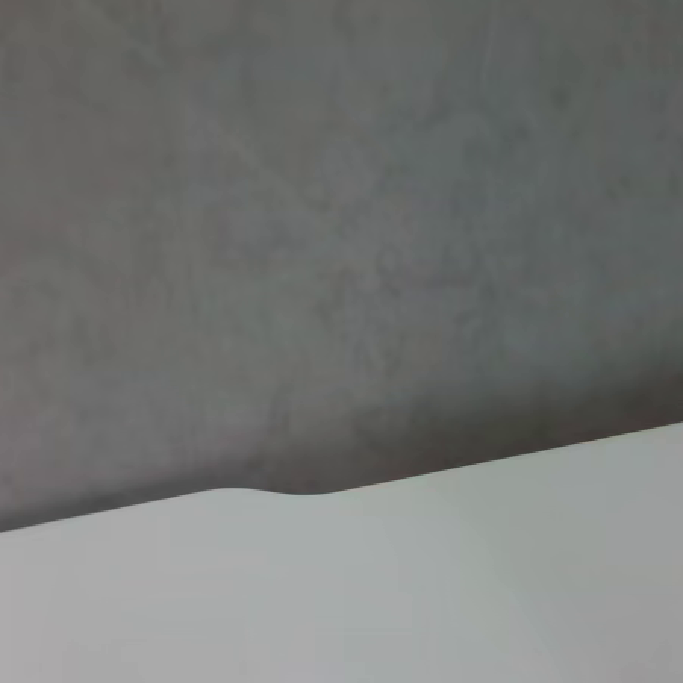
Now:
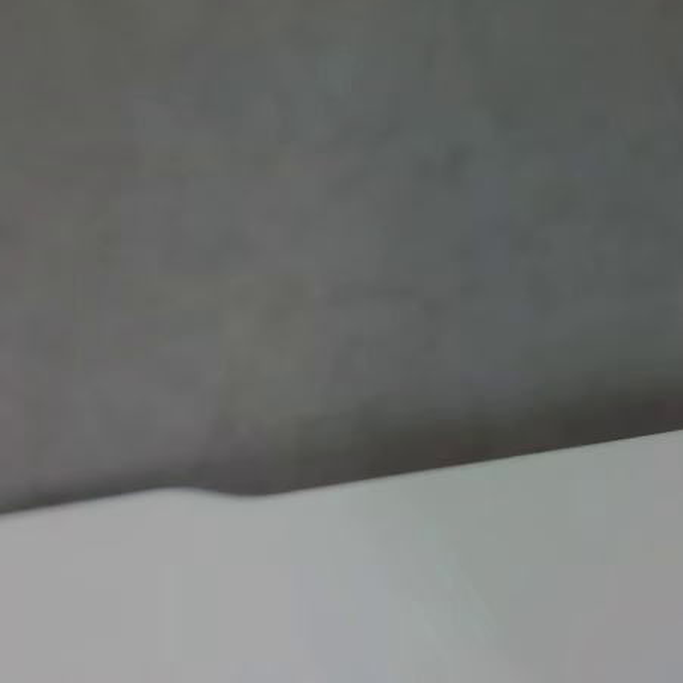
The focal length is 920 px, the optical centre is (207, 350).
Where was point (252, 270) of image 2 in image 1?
[304, 261]
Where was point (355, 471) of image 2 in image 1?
[408, 459]
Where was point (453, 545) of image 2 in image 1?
[524, 545]
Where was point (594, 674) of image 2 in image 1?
out of view
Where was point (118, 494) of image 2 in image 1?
[168, 493]
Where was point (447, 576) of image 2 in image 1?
[522, 580]
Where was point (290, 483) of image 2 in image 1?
[342, 474]
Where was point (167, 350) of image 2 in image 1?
[217, 347]
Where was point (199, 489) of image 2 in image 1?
[250, 485]
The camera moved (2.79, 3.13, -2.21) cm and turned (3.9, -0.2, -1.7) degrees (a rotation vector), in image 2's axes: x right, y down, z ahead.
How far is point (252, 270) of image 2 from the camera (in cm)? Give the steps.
Same point in image 1: (304, 261)
Lens distortion: small
Without the rotation = (304, 261) rotated by (-3.9, 0.2, 1.7) degrees = (309, 327)
Disparity in x = 309 - 252 = 57 px
Pixels from centre = 309 - 207 = 102 px
Depth = (focal length * move right - pixels from centre * move ahead) / disparity = (920 * 2.79 - 102 * (-2.21)) / 57 = (2566.8 - (-225.42)) / 57 = 2792.22 / 57 = 49.0 cm
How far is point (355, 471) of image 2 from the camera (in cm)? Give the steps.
Same point in image 1: (408, 459)
Lens distortion: small
Without the rotation = (408, 459) rotated by (-3.9, 0.2, 1.7) degrees = (409, 529)
Disparity in y = 529 - 471 = 58 px
Pixels from centre = 529 - 350 = 179 px
Depth = (focal length * move down - pixels from centre * move ahead) / disparity = (920 * 3.13 - 179 * (-2.21)) / 58 = (2879.6 - (-395.59)) / 58 = 3275.19 / 58 = 56.5 cm
